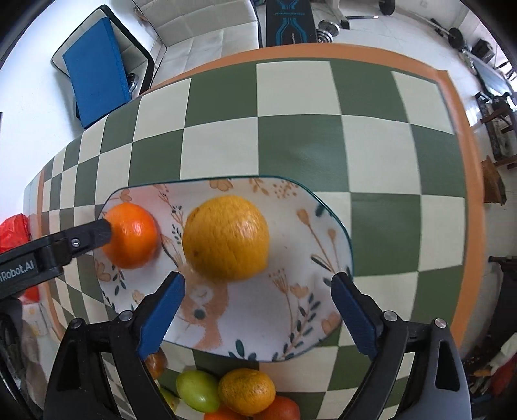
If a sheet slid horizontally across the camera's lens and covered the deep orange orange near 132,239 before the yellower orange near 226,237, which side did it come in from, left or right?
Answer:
left
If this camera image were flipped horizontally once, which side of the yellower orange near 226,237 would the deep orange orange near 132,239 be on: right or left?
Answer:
right
